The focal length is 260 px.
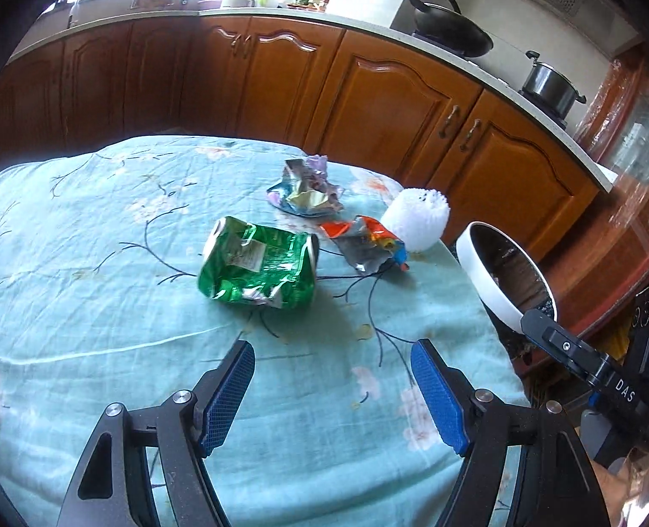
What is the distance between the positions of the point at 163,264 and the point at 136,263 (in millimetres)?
25

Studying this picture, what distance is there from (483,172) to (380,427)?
0.742 meters

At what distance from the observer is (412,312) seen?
0.222 m

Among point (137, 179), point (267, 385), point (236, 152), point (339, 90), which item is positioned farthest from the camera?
point (339, 90)

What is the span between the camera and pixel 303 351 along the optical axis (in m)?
0.172

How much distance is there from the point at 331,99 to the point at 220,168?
25.61 inches

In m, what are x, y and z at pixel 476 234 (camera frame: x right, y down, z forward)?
(0.241, -0.049, 0.370)

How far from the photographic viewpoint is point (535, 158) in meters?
0.513

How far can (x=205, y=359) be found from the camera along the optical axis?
14.6cm

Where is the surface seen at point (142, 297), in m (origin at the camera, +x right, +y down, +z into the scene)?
(-0.133, 0.023, 0.157)

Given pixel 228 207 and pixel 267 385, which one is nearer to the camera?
pixel 267 385

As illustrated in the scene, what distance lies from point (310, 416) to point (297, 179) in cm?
20.4

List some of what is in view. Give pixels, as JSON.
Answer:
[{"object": "table", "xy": [95, 324]}, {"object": "trash bin", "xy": [495, 277]}]

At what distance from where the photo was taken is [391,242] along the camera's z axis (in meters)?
0.211

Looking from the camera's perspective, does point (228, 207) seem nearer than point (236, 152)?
Yes

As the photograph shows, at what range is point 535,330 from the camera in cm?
12.6

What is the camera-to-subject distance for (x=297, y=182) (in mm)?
248

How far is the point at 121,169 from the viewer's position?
0.236m
